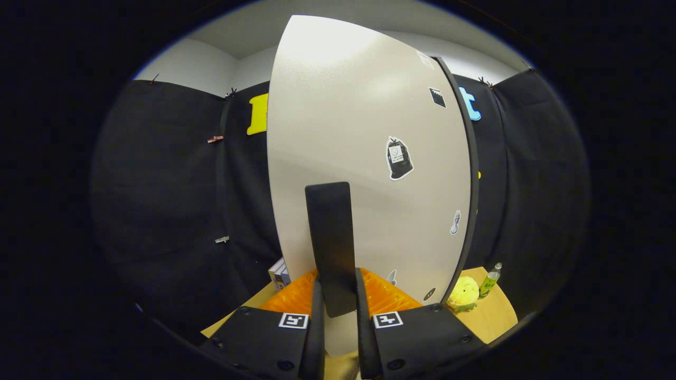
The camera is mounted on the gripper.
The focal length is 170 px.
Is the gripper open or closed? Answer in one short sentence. The gripper is closed on a flat black object.
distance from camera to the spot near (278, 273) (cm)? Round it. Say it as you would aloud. Fifty centimetres.
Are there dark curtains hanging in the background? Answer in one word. Yes
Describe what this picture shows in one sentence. A gripper with orange fingers holds a flat black object in front of a large pale panel with stickers on it, with dark curtains behind and a wooden surface holding a yellow round object and a bottle to the right.
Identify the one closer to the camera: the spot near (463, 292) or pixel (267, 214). The spot near (463, 292).
